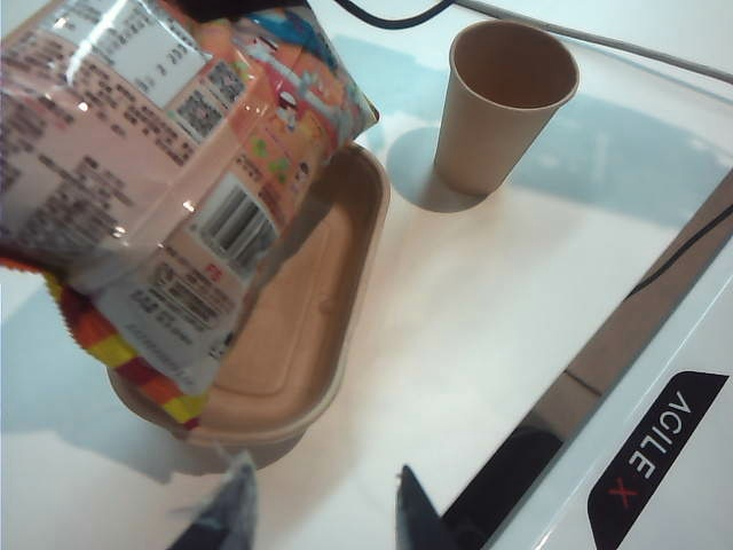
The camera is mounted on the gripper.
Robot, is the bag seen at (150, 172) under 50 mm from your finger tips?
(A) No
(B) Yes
A
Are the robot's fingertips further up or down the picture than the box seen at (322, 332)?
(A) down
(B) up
A
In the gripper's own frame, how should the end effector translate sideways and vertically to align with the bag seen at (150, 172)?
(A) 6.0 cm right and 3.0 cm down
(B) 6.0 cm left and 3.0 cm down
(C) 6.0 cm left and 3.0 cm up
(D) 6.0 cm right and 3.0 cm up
C
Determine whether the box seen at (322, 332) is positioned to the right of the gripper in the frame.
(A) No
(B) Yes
A
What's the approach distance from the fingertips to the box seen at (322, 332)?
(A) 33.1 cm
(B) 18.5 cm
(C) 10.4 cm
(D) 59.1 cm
B
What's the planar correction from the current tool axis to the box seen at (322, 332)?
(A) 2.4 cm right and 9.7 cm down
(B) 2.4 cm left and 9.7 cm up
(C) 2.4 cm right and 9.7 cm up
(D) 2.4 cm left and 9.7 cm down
D
